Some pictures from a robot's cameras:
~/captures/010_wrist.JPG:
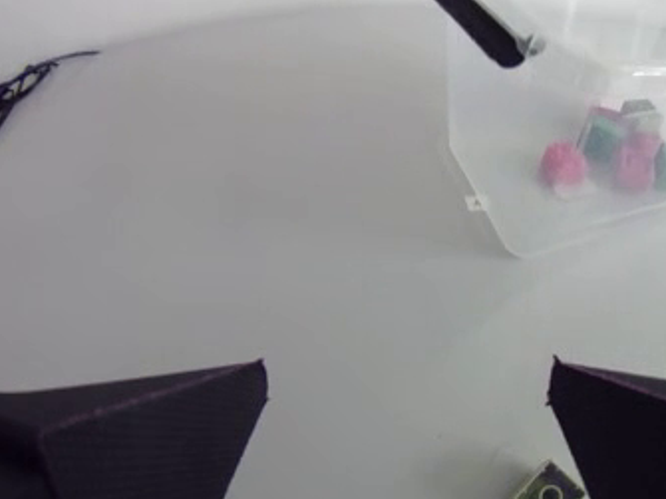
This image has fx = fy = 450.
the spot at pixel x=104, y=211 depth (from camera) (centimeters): 37.7
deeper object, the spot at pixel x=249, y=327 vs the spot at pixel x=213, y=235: spot at pixel x=213, y=235
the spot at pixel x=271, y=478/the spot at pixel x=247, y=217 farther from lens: spot at pixel x=247, y=217
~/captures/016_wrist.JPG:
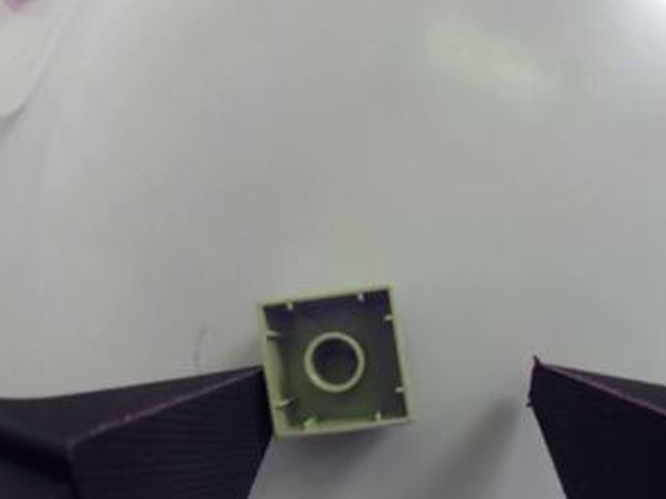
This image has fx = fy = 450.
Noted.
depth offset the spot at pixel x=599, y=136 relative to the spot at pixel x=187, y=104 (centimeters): -2.1
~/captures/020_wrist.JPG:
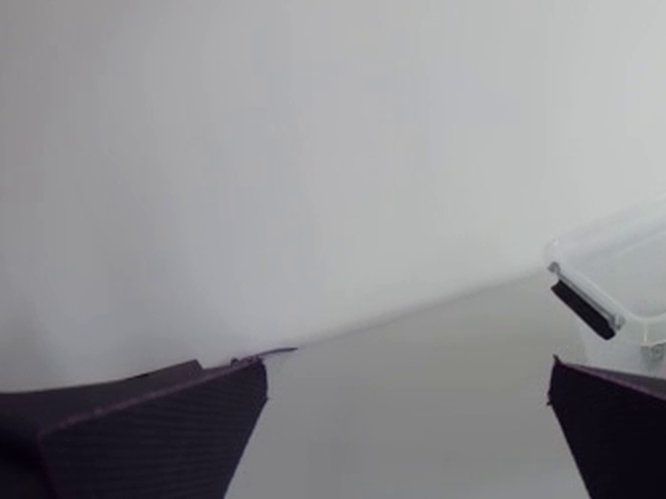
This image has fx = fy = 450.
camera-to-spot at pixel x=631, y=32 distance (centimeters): 54.2
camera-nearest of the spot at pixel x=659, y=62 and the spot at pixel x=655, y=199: spot at pixel x=655, y=199
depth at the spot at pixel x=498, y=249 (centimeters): 71.7
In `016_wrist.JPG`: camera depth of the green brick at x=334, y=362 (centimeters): 11.4
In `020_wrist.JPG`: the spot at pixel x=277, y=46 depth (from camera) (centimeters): 65.9
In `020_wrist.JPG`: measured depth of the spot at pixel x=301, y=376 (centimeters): 73.9
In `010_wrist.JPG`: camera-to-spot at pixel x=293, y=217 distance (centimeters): 34.9
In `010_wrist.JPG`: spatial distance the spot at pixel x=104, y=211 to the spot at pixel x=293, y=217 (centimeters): 18.3
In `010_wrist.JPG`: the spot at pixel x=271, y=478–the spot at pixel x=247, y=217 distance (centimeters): 19.8
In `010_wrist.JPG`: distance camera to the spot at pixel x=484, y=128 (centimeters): 31.6
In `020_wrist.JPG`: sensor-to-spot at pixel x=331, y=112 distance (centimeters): 68.4
